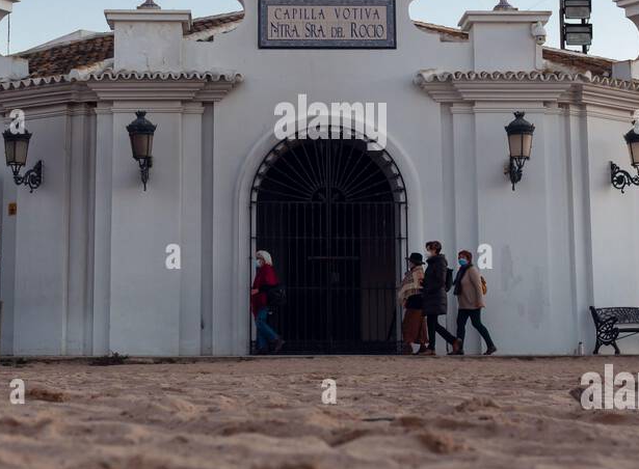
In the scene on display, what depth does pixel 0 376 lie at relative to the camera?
36.8 feet

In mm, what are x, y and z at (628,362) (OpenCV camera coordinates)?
(3769, 1562, 14189)

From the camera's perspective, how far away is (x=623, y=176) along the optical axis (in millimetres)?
16346

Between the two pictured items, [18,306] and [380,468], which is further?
[18,306]

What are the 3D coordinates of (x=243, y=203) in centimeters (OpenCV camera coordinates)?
(-103, -42, 1570)

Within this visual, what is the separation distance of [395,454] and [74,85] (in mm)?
12366

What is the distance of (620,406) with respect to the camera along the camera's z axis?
23.1 feet

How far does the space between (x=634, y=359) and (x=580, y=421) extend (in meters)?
9.40

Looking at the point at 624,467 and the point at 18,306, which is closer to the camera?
the point at 624,467

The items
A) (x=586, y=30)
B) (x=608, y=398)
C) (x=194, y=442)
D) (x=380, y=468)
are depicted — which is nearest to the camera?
(x=380, y=468)

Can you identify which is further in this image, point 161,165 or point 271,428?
point 161,165

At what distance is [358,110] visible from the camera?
1587cm

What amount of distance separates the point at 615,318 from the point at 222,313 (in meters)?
5.35

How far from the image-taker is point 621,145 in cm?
1671

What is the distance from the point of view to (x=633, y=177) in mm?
16548

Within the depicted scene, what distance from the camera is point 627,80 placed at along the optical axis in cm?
1687

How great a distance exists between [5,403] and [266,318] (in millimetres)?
8421

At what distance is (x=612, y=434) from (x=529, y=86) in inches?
432

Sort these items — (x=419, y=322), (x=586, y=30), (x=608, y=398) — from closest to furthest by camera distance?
(x=608, y=398), (x=419, y=322), (x=586, y=30)

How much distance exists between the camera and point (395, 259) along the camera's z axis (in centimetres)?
1624

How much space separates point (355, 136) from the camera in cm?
1587

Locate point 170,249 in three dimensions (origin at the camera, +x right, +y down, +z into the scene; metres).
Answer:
(-1.99, 0.20, 15.51)

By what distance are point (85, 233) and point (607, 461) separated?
1237 cm
